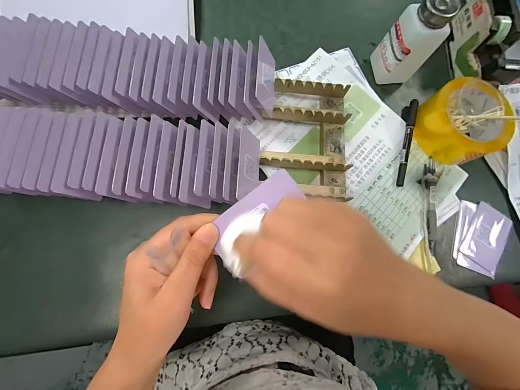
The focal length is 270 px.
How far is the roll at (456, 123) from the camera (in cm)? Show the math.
Edge pixels: (414, 125), (515, 124)
Physical size ≈ 14.0 cm
Size in the image = sqrt((515 - 414)^2 + (125 - 124)^2) = 101 px
Depth = focal length * physical size / size in the image = 270 * 14.0 / 101 = 37.4 cm
